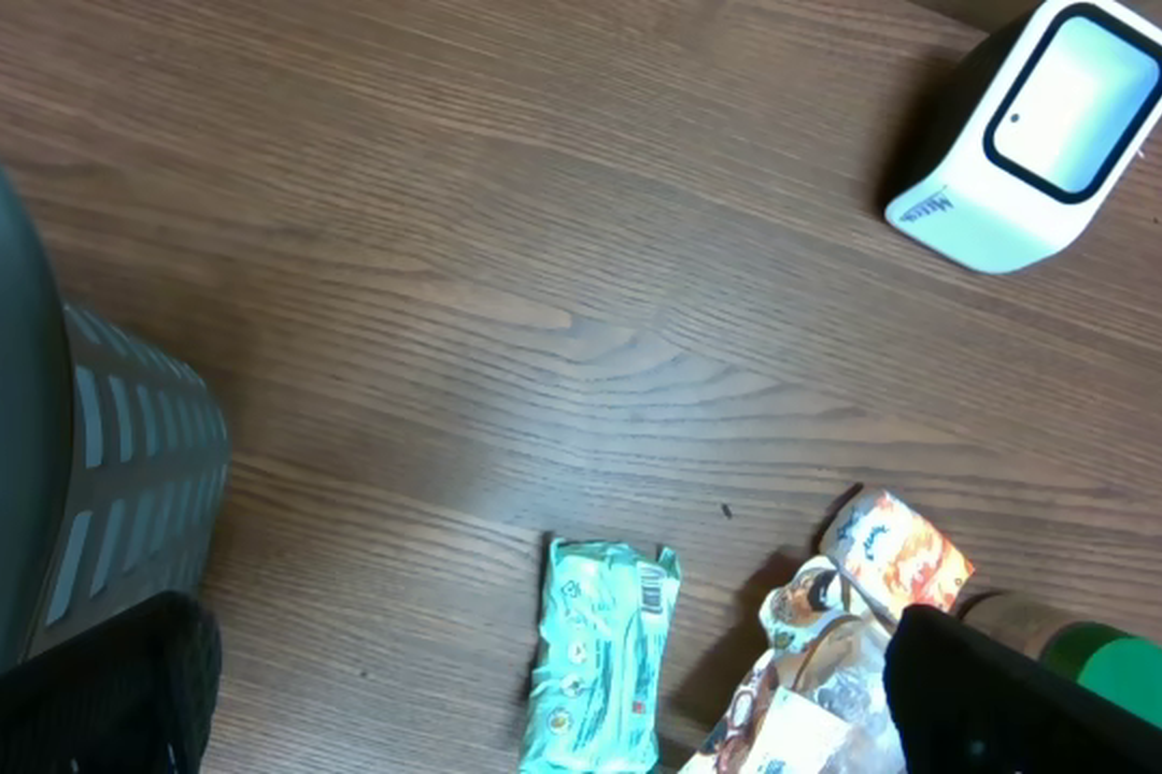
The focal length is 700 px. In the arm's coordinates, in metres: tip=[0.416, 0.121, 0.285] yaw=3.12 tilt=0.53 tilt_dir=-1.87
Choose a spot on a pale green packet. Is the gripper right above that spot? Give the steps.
Pale green packet: at (612, 590)
Spot straight below the gripper: (457, 478)
Offset right in the image ≈ 0.081 m
Offset up in the image ≈ -0.056 m
Image right, in the arm's axes = (cos(yaw), sin(yaw)) = (cos(3.12), sin(3.12)) = (-1.000, 0.022)
Image up, in the arm's axes = (-sin(yaw), cos(yaw)) = (-0.022, -1.000)
Move = offset right × image right + offset up × image up = 0.081 × (-1.000, 0.022) + (-0.056) × (-0.022, -1.000) = (-0.080, 0.058) m
New position = tip + move = (0.416, 0.121) + (-0.080, 0.058) = (0.336, 0.179) m
Distance to move = √((-0.080)² + 0.058²) = 0.099 m
Lined up (within 0.02 m)? 0.099 ≥ 0.02, so no
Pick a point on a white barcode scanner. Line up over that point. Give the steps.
White barcode scanner: at (1055, 97)
Spot straight below the gripper: (457, 478)
Offset right in the image ≈ 0.301 m
Offset up in the image ≈ 0.203 m
Image right, in the arm's axes = (cos(yaw), sin(yaw)) = (cos(3.12), sin(3.12)) = (-1.000, 0.022)
Image up, in the arm's axes = (-sin(yaw), cos(yaw)) = (-0.022, -1.000)
Move = offset right × image right + offset up × image up = 0.301 × (-1.000, 0.022) + 0.203 × (-0.022, -1.000) = (-0.305, -0.196) m
New position = tip + move = (0.416, 0.121) + (-0.305, -0.196) = (0.111, -0.075) m
Distance to move = √((-0.305)² + (-0.196)²) = 0.363 m
Lined up before the move (within 0.02 m)? 0.363 ≥ 0.02, so no
